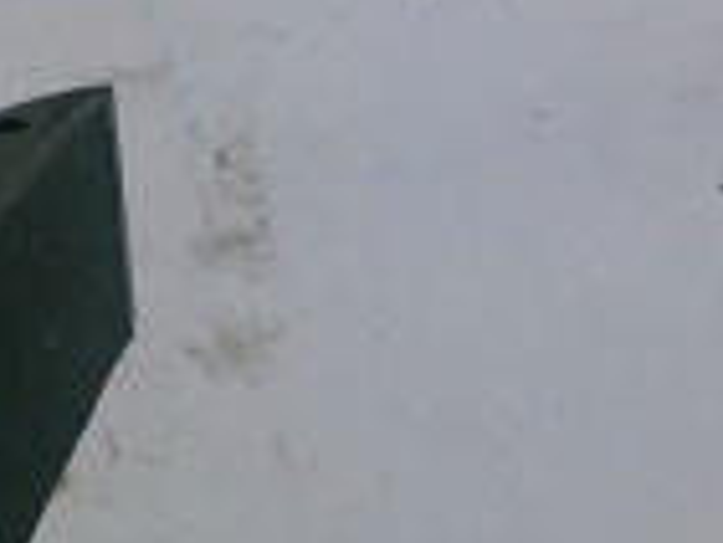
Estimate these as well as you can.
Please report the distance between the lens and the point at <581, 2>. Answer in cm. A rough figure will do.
36 centimeters

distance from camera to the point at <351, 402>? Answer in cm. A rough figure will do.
21 centimeters

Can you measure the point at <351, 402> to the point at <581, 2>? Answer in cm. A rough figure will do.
20 centimeters

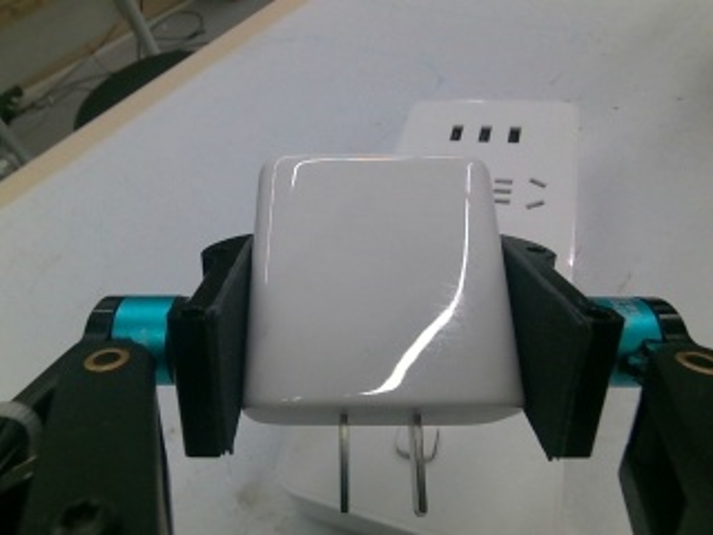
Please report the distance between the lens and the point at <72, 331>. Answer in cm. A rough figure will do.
25 centimeters

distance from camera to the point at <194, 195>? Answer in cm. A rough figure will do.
30 centimeters

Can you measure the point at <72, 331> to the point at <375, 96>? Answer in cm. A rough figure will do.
24 centimeters

